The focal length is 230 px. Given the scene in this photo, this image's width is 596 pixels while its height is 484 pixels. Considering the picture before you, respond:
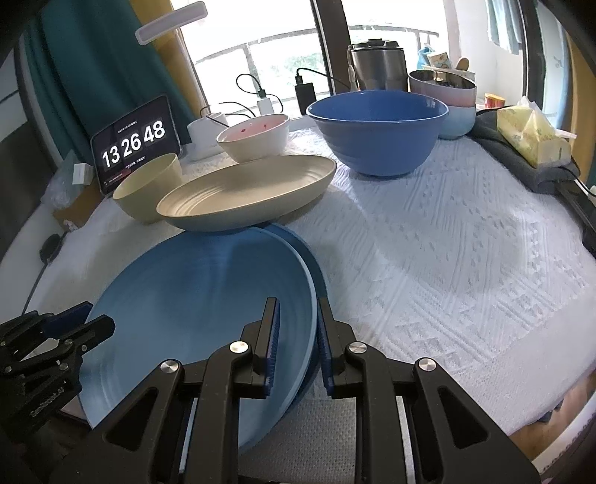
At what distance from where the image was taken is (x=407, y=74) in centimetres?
25.4

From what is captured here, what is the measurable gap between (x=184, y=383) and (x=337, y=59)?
25.47 inches

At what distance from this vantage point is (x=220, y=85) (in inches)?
62.41

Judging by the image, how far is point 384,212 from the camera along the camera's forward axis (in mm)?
209

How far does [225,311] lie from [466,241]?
209 mm

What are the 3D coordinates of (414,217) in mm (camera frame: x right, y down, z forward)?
(112, -24, 194)

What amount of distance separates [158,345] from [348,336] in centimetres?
15.1

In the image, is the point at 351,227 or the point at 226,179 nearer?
the point at 351,227

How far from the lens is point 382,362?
67mm

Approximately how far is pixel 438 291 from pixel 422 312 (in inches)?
0.88

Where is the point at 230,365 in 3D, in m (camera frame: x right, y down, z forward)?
(-0.022, 0.041, 0.067)

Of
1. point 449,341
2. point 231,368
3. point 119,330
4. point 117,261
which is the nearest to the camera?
point 231,368

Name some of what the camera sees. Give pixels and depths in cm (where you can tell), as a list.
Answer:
- darker blue plate (317, 268): 14.4 cm
- steel pot (378, 65): 24.8 cm
- yellow tissue pack (531, 136)

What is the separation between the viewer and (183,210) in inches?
9.50

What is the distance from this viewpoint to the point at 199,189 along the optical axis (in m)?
0.28

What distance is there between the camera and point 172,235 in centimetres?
25.9

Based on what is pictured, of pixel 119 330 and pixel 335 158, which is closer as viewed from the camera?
pixel 119 330

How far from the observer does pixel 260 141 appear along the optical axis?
29.2 centimetres
